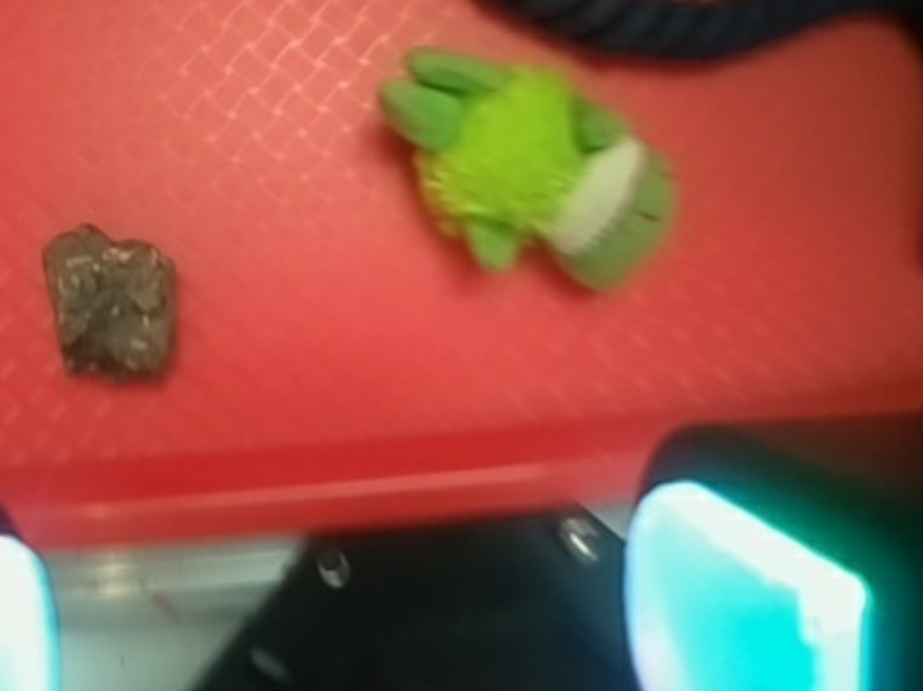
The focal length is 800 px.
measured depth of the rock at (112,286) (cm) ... 18
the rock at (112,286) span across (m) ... 0.03
